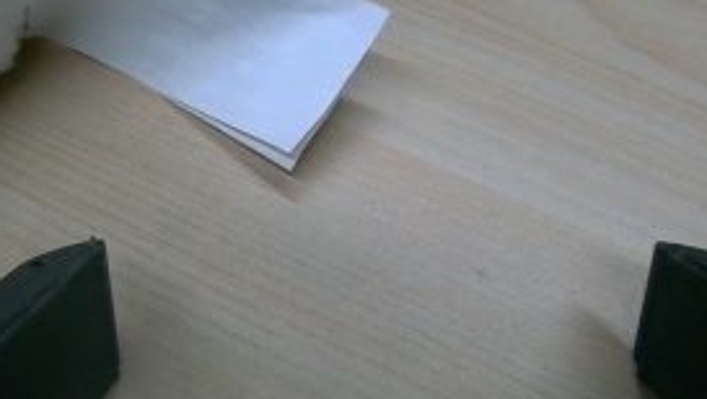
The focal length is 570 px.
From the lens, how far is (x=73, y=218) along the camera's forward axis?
0.362ft

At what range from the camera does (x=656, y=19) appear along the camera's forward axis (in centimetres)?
14.3

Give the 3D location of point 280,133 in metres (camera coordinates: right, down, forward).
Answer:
(-0.016, -0.014, 0.120)

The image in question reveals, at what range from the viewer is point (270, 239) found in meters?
0.11

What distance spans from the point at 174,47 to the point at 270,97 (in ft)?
0.09

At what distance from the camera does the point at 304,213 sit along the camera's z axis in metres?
0.11

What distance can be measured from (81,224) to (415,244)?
6.6cm

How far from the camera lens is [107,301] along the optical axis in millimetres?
79

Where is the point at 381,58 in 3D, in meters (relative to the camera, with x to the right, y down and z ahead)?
(0.006, -0.033, 0.133)

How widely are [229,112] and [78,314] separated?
63mm

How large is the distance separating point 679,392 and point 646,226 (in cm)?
4.4

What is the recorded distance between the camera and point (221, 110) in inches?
4.89

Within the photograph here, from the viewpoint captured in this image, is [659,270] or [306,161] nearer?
[659,270]

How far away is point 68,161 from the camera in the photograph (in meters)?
0.12

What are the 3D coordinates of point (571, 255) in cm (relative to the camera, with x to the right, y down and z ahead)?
(4.2, 1.1, 11.0)

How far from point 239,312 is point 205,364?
11 mm

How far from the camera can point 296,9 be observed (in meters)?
0.13

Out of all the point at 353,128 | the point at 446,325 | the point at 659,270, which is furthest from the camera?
the point at 353,128

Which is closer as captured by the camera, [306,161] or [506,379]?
[506,379]

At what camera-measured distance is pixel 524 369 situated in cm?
9.9

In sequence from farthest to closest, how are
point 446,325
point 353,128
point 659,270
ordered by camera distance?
point 353,128
point 446,325
point 659,270

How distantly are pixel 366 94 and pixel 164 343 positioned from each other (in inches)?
2.68

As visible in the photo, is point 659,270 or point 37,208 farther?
point 37,208
